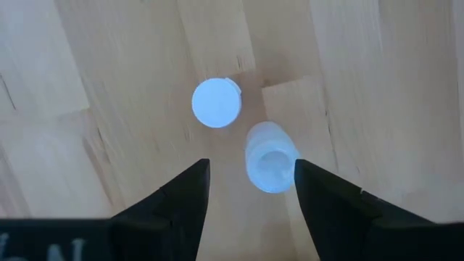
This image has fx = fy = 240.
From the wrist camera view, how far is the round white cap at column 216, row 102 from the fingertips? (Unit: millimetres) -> 40
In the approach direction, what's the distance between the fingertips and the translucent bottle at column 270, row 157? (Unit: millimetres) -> 20
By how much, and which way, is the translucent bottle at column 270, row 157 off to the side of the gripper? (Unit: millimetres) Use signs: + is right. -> 11
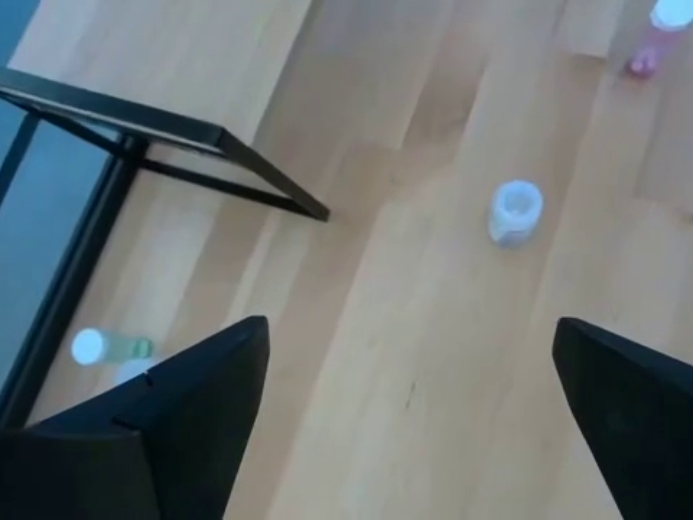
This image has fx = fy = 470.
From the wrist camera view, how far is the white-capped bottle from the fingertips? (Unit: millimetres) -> 242
